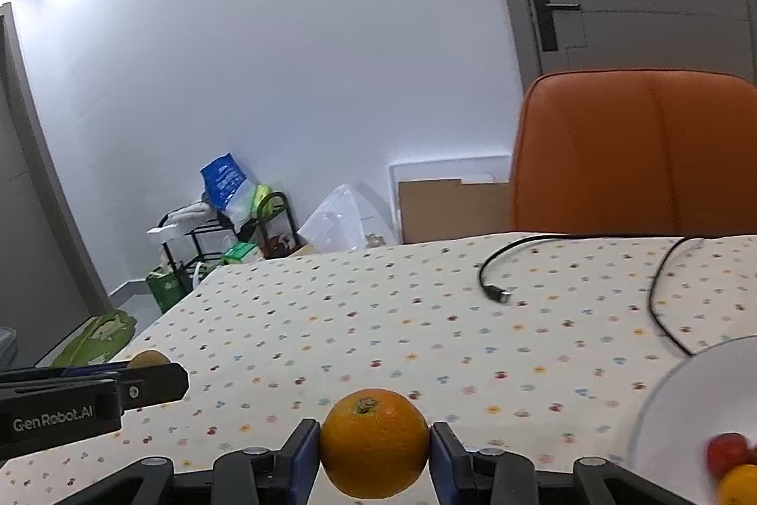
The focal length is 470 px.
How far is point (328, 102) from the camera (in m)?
1.626
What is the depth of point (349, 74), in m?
1.541
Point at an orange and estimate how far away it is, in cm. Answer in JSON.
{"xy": [375, 437], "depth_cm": 12.4}
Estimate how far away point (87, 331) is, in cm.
236.9
